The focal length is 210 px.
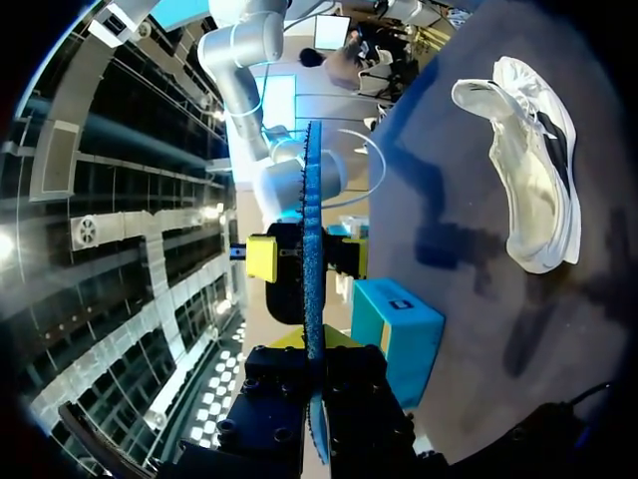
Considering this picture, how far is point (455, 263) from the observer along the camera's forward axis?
1.235ft

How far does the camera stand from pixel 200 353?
506.4 centimetres

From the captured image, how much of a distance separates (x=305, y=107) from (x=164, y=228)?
14.657 feet

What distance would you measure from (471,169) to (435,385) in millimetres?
495

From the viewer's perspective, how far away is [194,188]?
534.3 cm

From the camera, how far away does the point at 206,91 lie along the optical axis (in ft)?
15.49

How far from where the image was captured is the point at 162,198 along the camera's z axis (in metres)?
4.11

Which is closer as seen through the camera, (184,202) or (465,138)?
(465,138)

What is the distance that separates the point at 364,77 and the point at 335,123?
63.7cm

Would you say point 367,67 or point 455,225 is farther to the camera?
point 367,67

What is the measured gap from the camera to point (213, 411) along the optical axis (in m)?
3.67

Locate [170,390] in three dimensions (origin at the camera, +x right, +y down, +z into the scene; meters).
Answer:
(-3.714, 3.709, 3.390)

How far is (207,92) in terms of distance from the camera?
4775 mm

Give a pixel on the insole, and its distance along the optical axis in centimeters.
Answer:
(312, 201), 8.4 centimeters

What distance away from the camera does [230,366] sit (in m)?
4.96

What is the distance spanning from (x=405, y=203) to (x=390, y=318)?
37.7cm

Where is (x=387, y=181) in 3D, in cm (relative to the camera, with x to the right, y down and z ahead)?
(27.3, -24.7, 76.5)

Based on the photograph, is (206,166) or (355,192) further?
(206,166)
